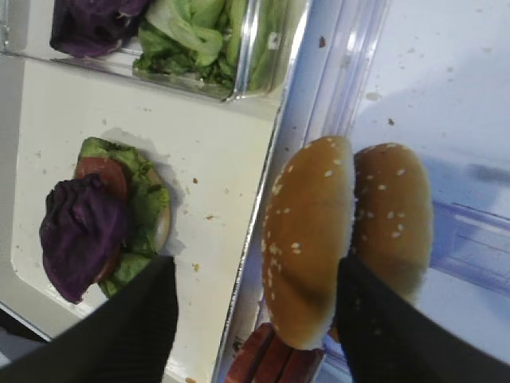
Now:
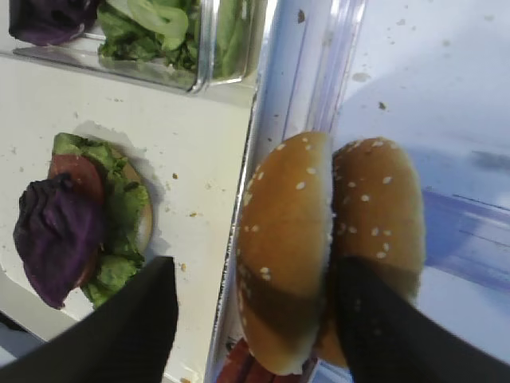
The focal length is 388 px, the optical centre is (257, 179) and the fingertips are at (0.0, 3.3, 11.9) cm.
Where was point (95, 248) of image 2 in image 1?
[118, 244]
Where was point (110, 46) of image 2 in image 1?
[145, 61]
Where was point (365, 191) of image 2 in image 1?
[381, 181]
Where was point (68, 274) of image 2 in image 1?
[90, 268]
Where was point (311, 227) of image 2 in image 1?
[337, 208]
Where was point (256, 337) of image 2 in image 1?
[284, 309]
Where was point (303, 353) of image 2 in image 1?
[325, 324]
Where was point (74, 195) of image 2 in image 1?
[102, 193]
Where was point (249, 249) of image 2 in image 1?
[281, 228]
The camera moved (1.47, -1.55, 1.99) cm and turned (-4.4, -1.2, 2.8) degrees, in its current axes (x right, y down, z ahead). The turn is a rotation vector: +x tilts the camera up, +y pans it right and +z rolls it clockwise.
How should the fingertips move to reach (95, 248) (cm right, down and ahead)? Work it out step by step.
Same point in image 1: (118, 244)
Lens distortion: small
Corrected for the turn = (118, 244) rotated by (4.4, 1.2, -2.8) degrees = (131, 220)
Disparity in x = 131 - 95 = 36 px
Pixels from centre = 131 - 257 = -126 px
Depth = (focal length * move right - pixels from centre * move ahead) / disparity = (388 * 1.47 - (-126) * 1.99) / 36 = (570.36 - (-250.74)) / 36 = 821.1 / 36 = 22.8 cm
Right of the camera = (x - centre x) * depth / focal length = (95 - 257) * 22.8 / 388 = -9.5 cm
Down from the camera = (y - centre y) * depth / focal length = (248 - 179) * 22.8 / 388 = 4.1 cm
From the fingertips = (right, down, depth) - fingertips = (-9.5, 4.1, 22.8) - (0.0, 3.3, 11.9) = (-9.5, 0.8, 10.9) cm
Between the fingers? no
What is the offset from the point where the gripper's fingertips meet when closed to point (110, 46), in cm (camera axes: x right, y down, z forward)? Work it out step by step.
Same point in image 1: (145, 61)
Lens distortion: small
Corrected for the turn = (145, 61) rotated by (4.4, 1.2, -2.8) degrees = (144, 34)
Disparity in x = 144 - 110 = 34 px
Pixels from centre = 144 - 257 = -113 px
Depth = (focal length * move right - pixels from centre * move ahead) / disparity = (388 * 1.47 - (-113) * 1.99) / 34 = (570.36 - (-224.87)) / 34 = 795.23 / 34 = 23.4 cm
Right of the camera = (x - centre x) * depth / focal length = (110 - 257) * 23.4 / 388 = -8.9 cm
Down from the camera = (y - centre y) * depth / focal length = (46 - 179) * 23.4 / 388 = -8.0 cm
From the fingertips = (right, down, depth) - fingertips = (-8.9, -8.0, 23.4) - (0.0, 3.3, 11.9) = (-8.9, -11.3, 11.5) cm
Between the fingers? no
